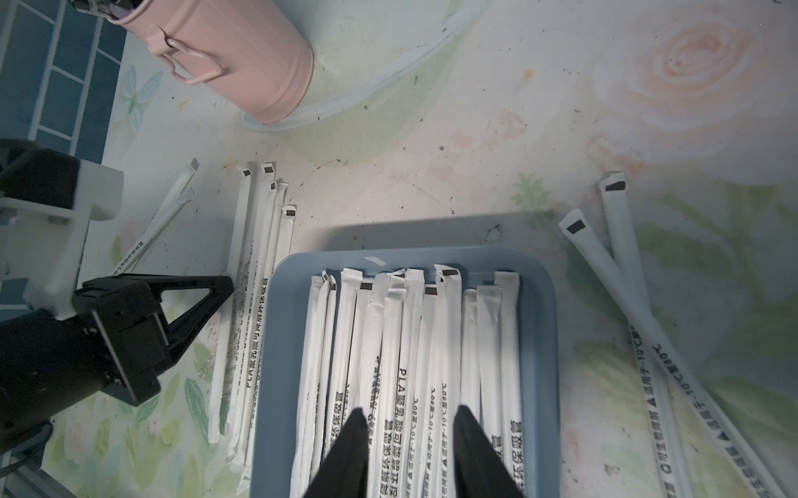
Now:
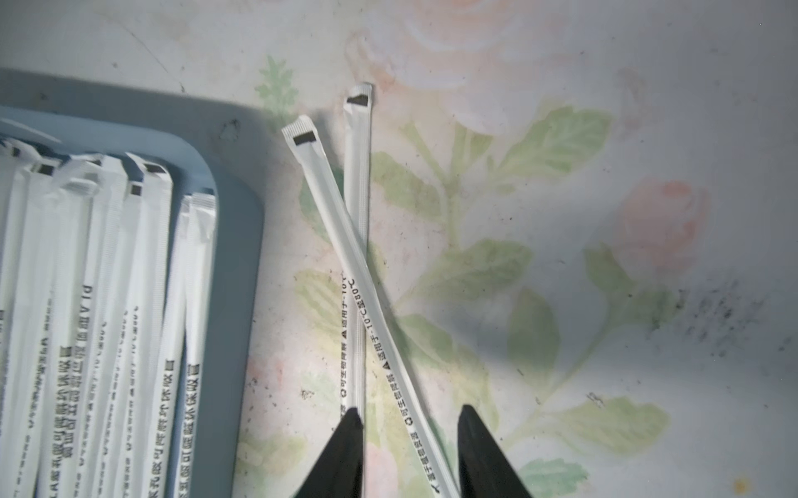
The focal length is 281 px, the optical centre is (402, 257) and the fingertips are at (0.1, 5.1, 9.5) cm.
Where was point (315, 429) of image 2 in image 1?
out of view
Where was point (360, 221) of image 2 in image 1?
[641, 287]
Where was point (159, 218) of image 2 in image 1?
[454, 309]
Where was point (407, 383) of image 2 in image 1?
[752, 457]
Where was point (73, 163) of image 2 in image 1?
[380, 279]
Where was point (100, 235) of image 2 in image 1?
[409, 328]
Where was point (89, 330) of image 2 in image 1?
[405, 406]
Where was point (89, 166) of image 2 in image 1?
[394, 279]
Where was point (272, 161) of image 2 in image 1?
[535, 249]
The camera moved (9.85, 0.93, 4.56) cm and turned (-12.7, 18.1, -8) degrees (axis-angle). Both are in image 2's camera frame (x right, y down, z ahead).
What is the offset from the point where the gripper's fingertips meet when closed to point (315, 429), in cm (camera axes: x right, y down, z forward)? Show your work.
Same point in image 1: out of view, so can't triangulate
Depth by eye: about 15.5 cm
Right of the camera: about -4.8 cm
Down from the camera: about 8.9 cm
From the fingertips = (right, down, depth) - fingertips = (-4.8, 8.9, 15.5) - (0.1, 5.1, 9.5) = (-4.9, 3.8, 6.0) cm
Would the fingertips close on that exact spot? no
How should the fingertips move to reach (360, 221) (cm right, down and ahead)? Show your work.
Same point in image 1: (641, 287)
Lens distortion: small
Without the rotation = (641, 287) rotated by (12.7, -18.1, 8) degrees = (515, 246)
Disparity in x = 515 - 360 = 155 px
Pixels from centre = 515 - 402 = 113 px
Depth = (focal length * move right - pixels from centre * move ahead) / disparity = (281 * 9.85 - 113 * 4.56) / 155 = (2767.85 - 515.28) / 155 = 2252.57 / 155 = 14.5 cm
Right of the camera = (x - centre x) * depth / focal length = (360 - 402) * 14.5 / 281 = -2.2 cm
Down from the camera = (y - centre y) * depth / focal length = (221 - 257) * 14.5 / 281 = -1.9 cm
From the fingertips = (right, down, depth) - fingertips = (-2.2, -1.9, 14.5) - (0.1, 5.1, 9.5) = (-2.3, -7.0, 5.0) cm
Would the fingertips close on that exact spot? no
